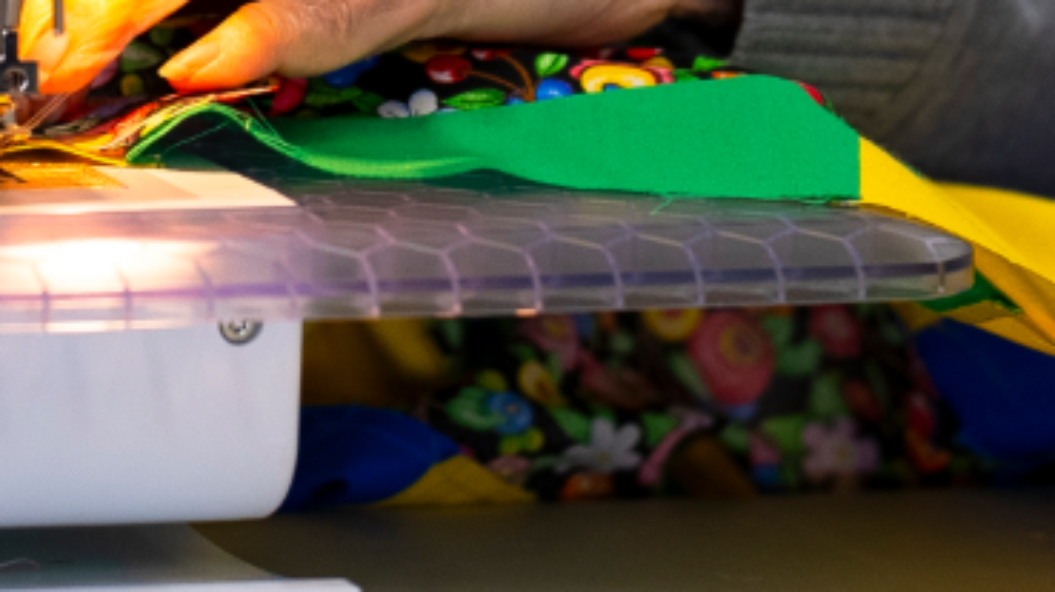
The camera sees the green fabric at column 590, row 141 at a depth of 96.7 centimetres.
